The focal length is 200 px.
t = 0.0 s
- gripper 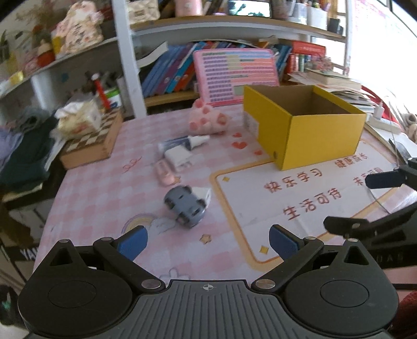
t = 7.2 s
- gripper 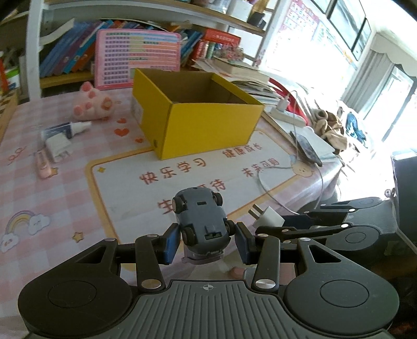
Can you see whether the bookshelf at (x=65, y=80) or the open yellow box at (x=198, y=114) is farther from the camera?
I'd go with the bookshelf.
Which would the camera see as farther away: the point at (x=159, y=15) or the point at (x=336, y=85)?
the point at (x=336, y=85)
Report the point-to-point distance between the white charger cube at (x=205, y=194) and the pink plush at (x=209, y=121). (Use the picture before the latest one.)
I'd say 21.9 centimetres.
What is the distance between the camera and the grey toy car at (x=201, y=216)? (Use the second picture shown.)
Its depth is about 14.8 centimetres.
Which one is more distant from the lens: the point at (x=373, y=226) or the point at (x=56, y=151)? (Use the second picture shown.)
The farther one is the point at (x=56, y=151).
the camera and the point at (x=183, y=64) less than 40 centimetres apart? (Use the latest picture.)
No
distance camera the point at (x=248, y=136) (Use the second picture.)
47.0 centimetres, roughly.
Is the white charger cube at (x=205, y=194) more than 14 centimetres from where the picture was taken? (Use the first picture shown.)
Yes
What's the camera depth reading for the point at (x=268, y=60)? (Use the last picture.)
I'd say 121.9 centimetres.
